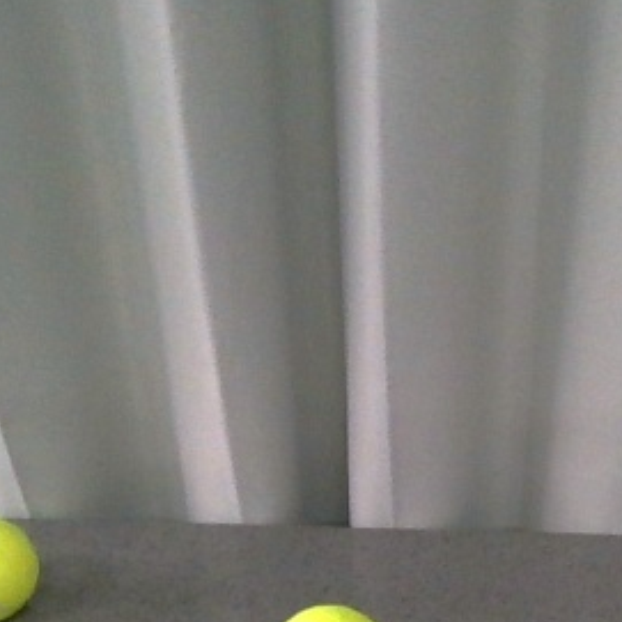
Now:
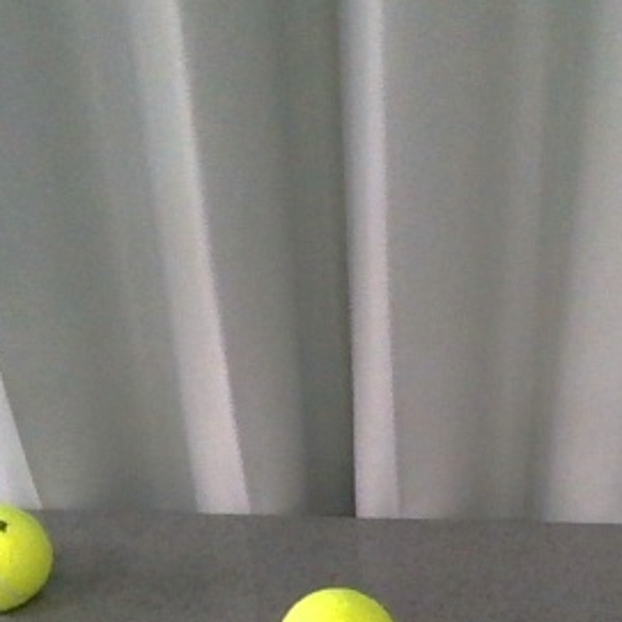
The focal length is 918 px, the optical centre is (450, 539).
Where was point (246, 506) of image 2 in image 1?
[238, 515]
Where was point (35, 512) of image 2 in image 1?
[22, 523]
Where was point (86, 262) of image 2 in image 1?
[74, 267]
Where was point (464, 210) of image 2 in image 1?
[461, 215]
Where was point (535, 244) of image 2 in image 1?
[534, 250]
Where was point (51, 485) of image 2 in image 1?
[38, 494]
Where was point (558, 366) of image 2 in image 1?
[557, 374]
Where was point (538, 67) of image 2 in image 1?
[536, 70]
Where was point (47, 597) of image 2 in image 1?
[32, 610]
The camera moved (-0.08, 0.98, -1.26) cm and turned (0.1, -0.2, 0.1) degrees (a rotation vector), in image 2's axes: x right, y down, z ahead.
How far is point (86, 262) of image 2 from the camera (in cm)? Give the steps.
In image 1: (74, 267)
Lens distortion: small
Without the rotation = (74, 267) rotated by (-0.1, 0.2, -0.1) degrees = (77, 270)
Parallax in x = 77 - 86 = -9 px, too small to triangulate
Depth ≈ 65.2 cm
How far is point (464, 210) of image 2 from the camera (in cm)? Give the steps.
In image 1: (461, 215)
Lens distortion: small
Without the rotation = (461, 215) rotated by (-0.1, 0.2, -0.1) degrees = (464, 217)
Parallax in y = 217 - 210 = 7 px, too small to triangulate
Depth ≈ 61.2 cm
